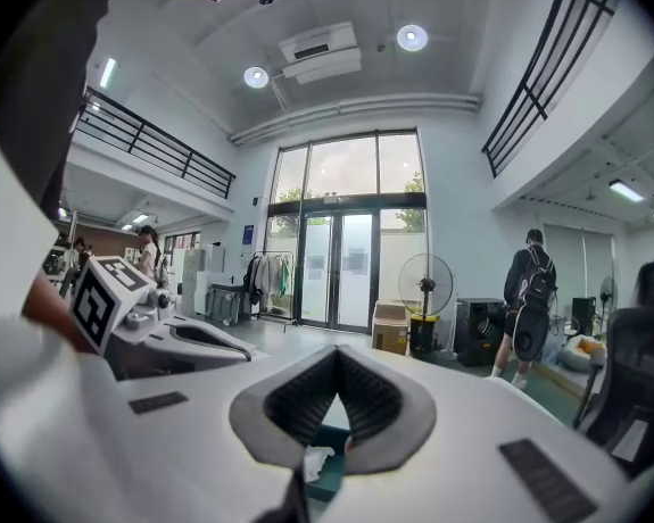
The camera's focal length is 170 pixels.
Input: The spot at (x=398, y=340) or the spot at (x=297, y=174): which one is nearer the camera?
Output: spot at (x=398, y=340)
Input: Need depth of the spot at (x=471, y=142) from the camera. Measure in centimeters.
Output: 247
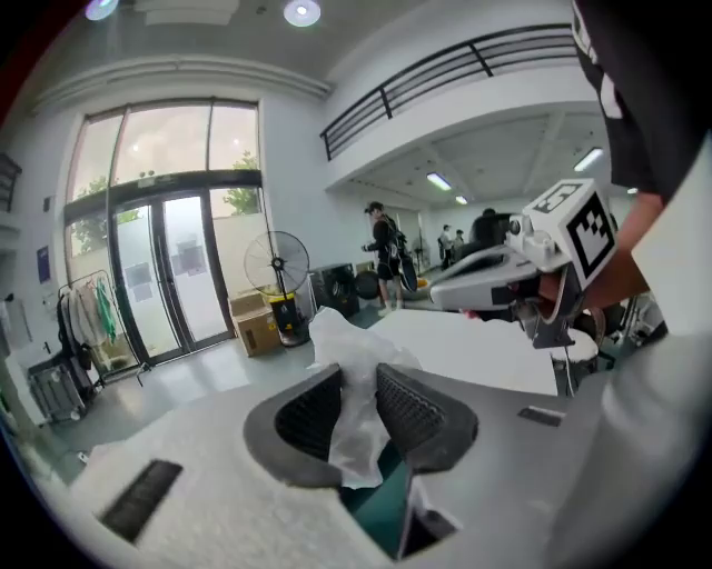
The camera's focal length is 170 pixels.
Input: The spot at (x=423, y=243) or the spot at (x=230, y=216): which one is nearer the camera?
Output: spot at (x=230, y=216)
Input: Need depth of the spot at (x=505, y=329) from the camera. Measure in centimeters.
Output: 44
